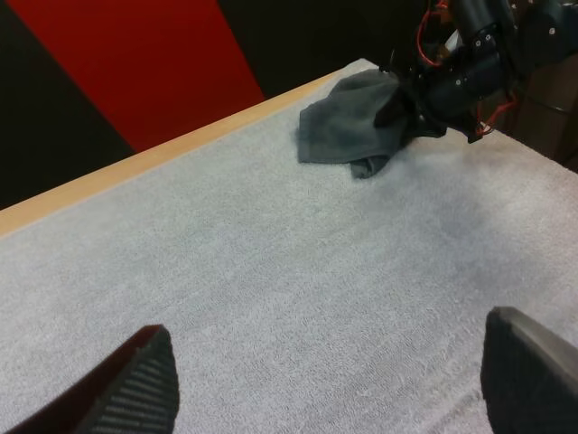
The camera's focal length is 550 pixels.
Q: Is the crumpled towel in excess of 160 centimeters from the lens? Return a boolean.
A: False
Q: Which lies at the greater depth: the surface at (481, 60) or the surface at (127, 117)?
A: surface at (127, 117)
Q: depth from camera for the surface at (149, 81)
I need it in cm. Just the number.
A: 91.1
